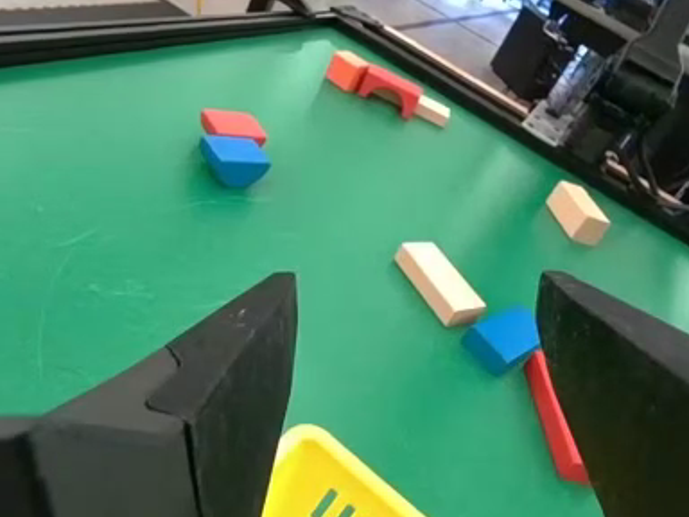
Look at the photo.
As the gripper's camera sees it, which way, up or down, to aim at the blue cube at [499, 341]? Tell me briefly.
Needs to go down.
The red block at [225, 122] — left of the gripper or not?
yes
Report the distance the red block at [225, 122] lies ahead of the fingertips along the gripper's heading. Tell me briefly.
0.296m forward.
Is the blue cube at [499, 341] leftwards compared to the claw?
no
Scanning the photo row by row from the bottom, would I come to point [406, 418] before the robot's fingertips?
Yes.
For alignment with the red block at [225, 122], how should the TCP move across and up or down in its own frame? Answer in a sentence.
The gripper should go 0.106m left and 0.026m down.
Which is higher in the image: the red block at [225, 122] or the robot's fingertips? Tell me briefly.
In the image, the red block at [225, 122] appears higher than the robot's fingertips.
